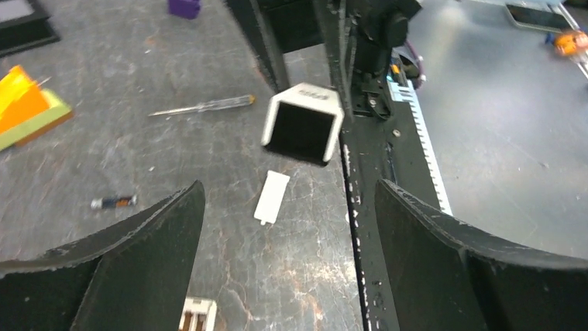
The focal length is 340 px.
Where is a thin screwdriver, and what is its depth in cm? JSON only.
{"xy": [202, 105], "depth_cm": 43.1}
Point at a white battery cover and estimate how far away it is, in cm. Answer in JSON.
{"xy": [273, 197], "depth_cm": 37.7}
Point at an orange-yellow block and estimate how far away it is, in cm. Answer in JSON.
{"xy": [13, 110], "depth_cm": 32.9}
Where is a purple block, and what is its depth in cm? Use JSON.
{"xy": [184, 1], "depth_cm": 49.8}
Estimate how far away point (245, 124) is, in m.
0.429
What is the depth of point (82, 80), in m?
0.422
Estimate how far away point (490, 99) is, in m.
0.540
